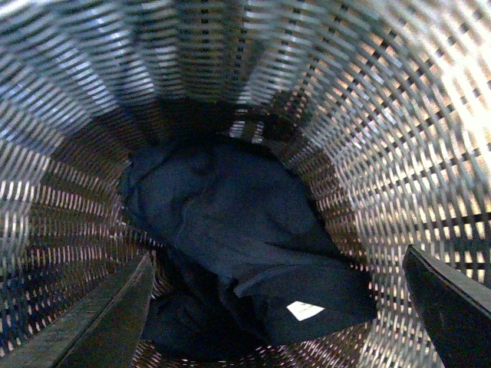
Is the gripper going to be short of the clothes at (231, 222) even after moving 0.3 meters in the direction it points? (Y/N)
N
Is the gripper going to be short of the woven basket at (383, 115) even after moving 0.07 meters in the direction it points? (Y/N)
Y
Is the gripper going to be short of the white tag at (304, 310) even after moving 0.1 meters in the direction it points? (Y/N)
Y
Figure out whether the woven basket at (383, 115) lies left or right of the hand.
Going by the photo, right.
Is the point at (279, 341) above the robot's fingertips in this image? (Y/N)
N.
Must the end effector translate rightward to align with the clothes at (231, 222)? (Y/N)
N
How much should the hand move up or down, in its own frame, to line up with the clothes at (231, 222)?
Go 0.125 meters down.
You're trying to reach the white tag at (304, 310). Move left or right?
Easy: right.
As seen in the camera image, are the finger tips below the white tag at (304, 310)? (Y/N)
N.
